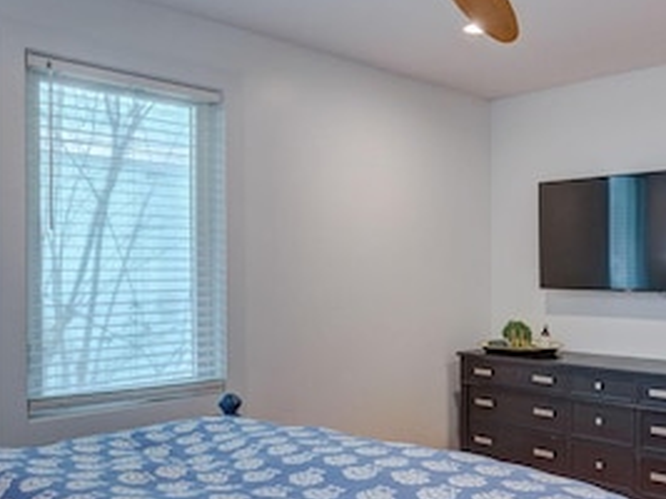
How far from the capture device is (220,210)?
3120 millimetres

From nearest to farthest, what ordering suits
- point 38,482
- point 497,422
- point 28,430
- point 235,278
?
point 38,482 → point 28,430 → point 235,278 → point 497,422

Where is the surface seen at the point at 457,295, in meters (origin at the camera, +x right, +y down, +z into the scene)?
(0.81, 0.30, 4.18)

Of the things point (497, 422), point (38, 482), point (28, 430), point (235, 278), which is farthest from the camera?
point (497, 422)

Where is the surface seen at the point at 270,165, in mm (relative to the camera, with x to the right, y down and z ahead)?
(-287, -401, 3308)

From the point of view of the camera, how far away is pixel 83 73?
2.80m

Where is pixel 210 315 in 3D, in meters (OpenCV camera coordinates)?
(-0.55, 0.31, 3.12)

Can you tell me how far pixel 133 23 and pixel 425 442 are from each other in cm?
269

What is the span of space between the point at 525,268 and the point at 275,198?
1.82 metres

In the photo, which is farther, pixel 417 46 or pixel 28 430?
pixel 417 46

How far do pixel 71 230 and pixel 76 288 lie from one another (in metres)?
0.23

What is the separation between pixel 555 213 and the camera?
3937 mm

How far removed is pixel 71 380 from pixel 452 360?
229cm

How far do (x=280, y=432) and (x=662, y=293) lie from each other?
2.44m

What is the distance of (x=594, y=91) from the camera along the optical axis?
3.91 metres

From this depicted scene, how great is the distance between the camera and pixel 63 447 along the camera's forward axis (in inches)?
79.7

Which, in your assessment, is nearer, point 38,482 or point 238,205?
point 38,482

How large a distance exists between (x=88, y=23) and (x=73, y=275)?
1.01 m

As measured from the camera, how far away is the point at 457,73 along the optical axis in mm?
3857

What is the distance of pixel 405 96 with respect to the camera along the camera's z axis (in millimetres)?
3930

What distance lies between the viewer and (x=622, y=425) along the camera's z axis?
125 inches

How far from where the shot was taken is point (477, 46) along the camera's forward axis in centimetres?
335

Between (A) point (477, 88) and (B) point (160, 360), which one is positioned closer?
(B) point (160, 360)
